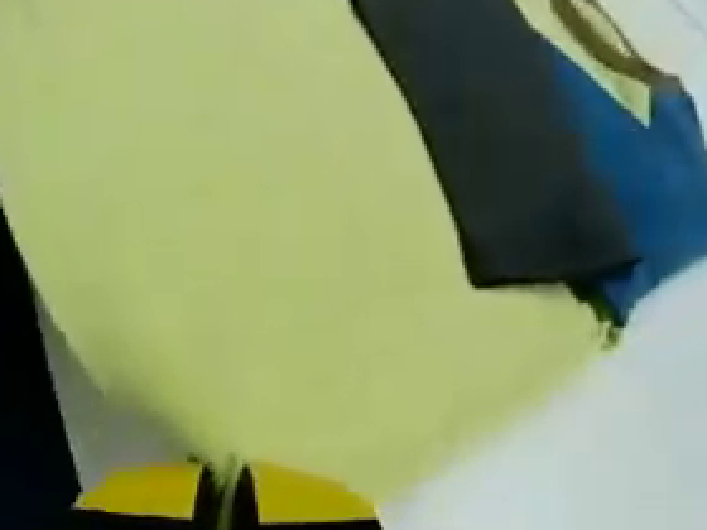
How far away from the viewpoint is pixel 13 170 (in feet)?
0.48

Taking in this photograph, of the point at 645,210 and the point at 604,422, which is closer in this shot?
the point at 604,422

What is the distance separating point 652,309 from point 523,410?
0.10m

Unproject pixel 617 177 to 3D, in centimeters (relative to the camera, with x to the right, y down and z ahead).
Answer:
(14.8, -4.2, 26.8)

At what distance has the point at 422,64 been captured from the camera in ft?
0.92

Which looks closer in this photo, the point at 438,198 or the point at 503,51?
the point at 438,198

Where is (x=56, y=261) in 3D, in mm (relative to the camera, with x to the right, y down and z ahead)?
(-87, 0, 142)

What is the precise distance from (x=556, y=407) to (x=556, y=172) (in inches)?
4.52

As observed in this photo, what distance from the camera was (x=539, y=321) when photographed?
229mm

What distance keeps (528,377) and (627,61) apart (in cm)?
24.1

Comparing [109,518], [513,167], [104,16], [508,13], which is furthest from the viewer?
[508,13]

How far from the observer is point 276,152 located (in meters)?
0.23

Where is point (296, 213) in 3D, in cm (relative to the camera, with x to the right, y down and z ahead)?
(-2.3, -2.1, 21.4)

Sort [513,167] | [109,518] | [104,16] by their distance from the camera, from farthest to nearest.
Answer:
[513,167] → [104,16] → [109,518]

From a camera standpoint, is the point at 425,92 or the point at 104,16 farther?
the point at 425,92

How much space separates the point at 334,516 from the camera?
8.9 centimetres

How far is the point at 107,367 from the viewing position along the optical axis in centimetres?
13.1

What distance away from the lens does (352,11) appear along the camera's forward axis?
29.9 centimetres

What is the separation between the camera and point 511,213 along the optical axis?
247mm

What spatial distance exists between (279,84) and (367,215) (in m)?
0.08

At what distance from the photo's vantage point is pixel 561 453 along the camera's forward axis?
21.6 cm

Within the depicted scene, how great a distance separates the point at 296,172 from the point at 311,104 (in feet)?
0.15

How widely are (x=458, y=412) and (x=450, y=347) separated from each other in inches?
1.03
